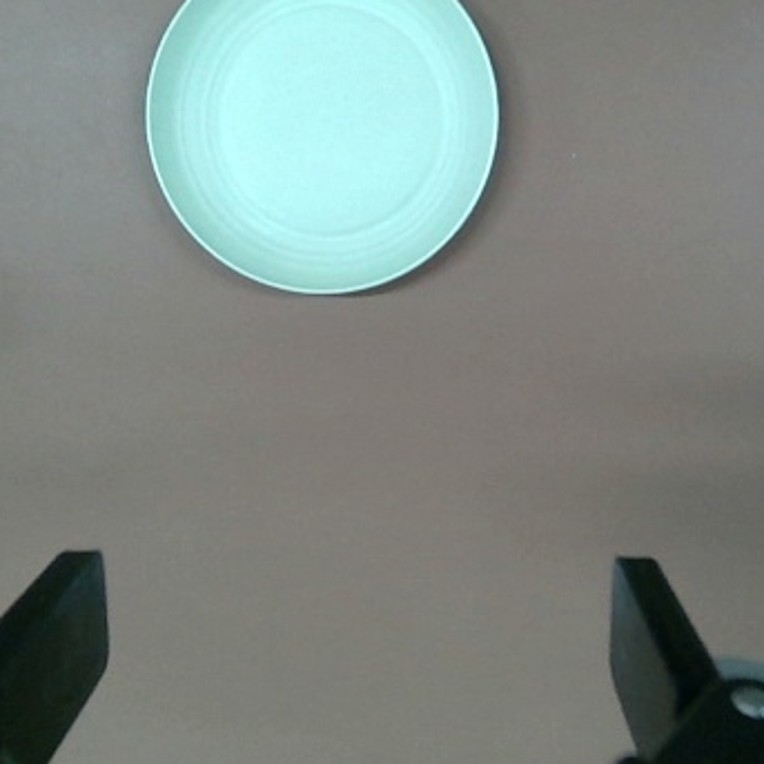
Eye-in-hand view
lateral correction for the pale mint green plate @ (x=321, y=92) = left
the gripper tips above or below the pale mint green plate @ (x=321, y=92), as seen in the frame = below
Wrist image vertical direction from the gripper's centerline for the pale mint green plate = up
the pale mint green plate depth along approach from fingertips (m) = 0.422
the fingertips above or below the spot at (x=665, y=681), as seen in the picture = above
